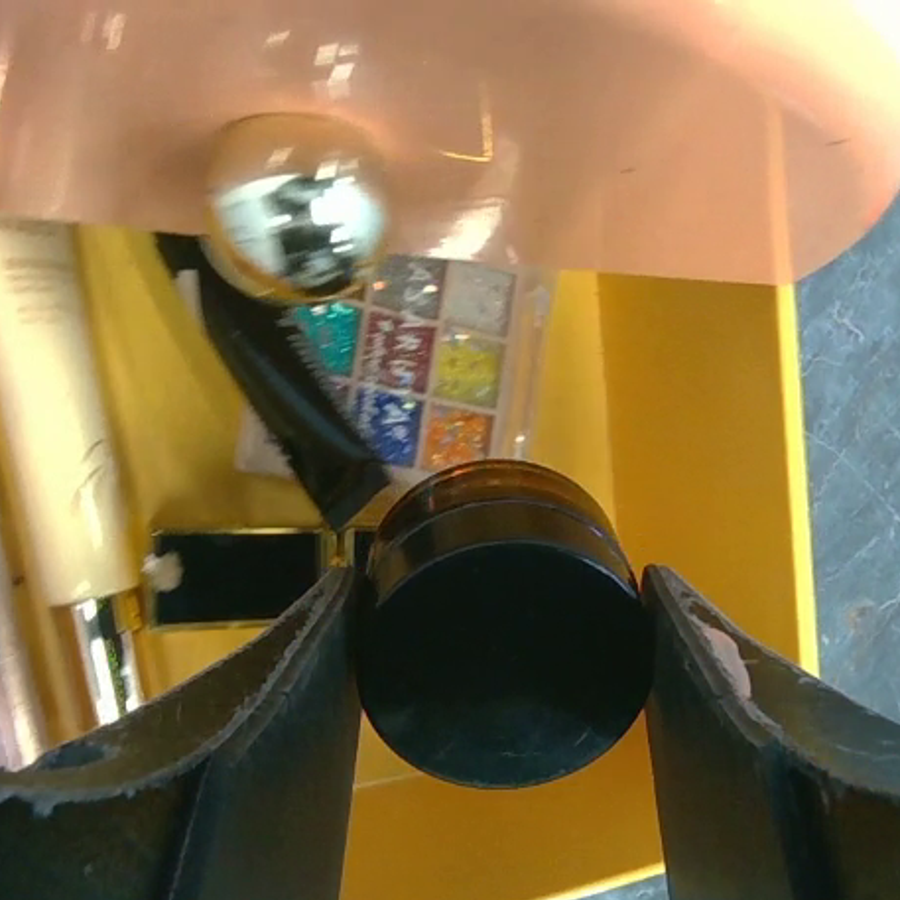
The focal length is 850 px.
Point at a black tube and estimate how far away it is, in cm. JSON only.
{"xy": [260, 343], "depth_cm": 17.7}
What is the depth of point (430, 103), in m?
0.093
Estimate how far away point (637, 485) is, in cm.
23.1
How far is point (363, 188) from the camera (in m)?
0.098
